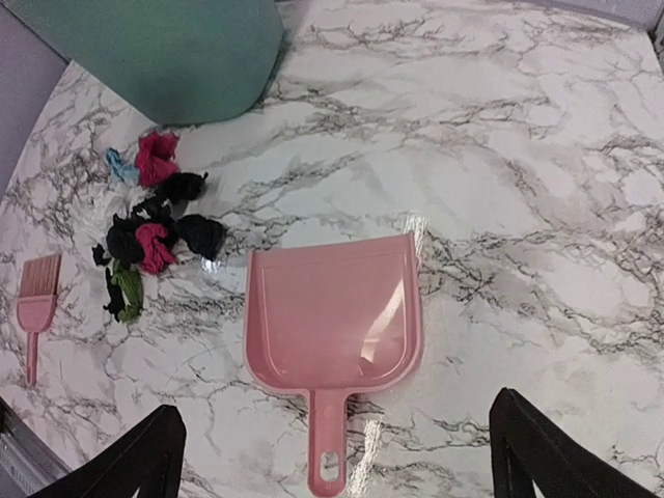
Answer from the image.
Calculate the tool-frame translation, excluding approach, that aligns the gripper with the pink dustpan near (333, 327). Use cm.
right by 0.8, then down by 9.8
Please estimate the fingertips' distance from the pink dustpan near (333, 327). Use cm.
19.5
